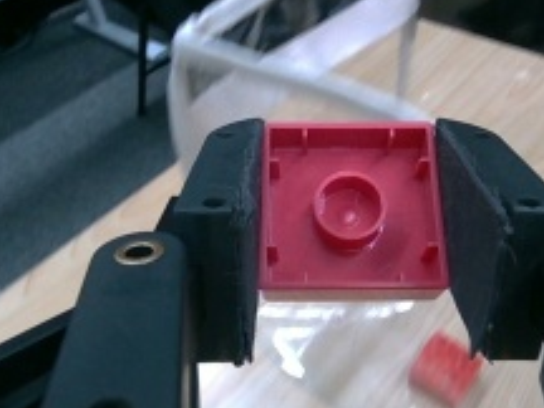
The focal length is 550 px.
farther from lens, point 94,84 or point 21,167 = point 94,84
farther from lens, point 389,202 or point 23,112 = point 23,112
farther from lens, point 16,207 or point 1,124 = point 1,124
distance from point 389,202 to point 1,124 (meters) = 1.89
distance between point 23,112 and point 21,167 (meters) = 0.28
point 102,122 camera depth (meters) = 1.71
